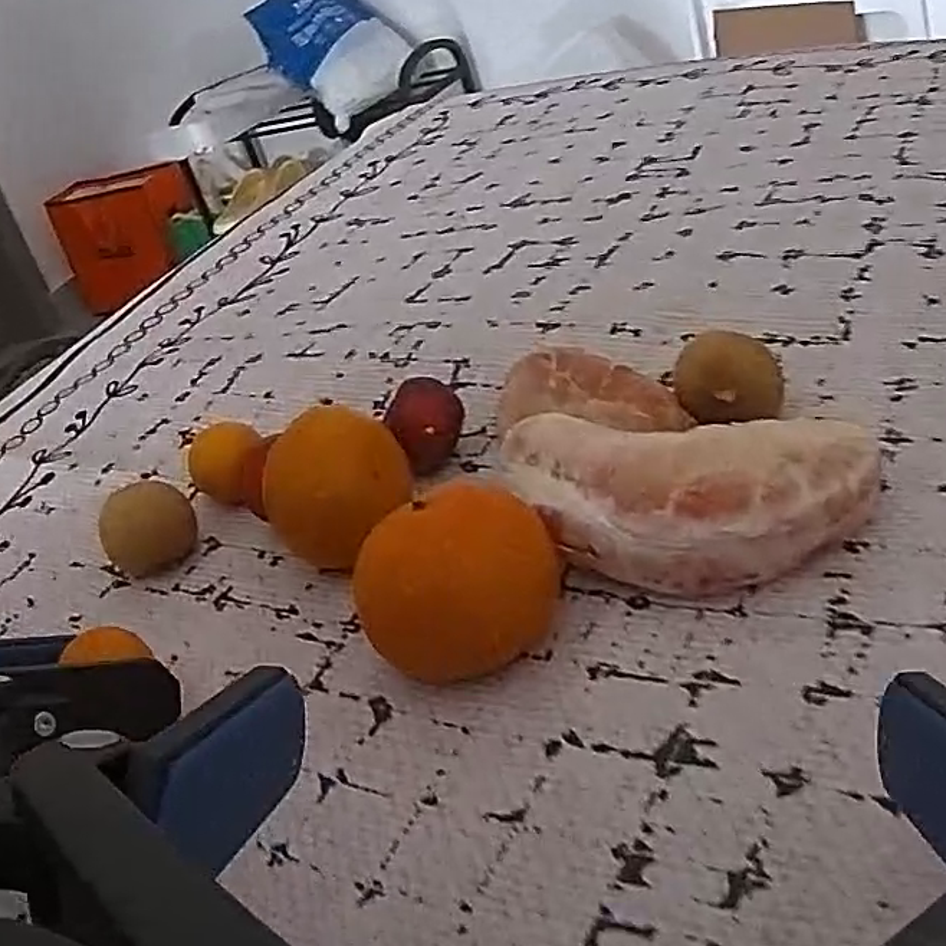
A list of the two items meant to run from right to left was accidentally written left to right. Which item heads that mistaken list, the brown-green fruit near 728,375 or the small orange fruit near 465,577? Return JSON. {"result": "the small orange fruit"}
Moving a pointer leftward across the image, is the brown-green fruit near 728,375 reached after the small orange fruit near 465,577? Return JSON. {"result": "no"}
